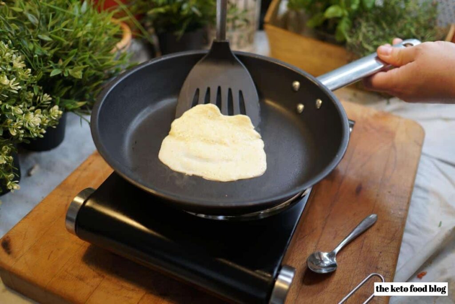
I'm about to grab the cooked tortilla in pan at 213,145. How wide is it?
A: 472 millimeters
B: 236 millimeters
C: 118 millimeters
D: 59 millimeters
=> C
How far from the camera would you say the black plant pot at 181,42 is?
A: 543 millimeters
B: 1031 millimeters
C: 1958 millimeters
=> B
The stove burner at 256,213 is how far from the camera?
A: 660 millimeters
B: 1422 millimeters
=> A
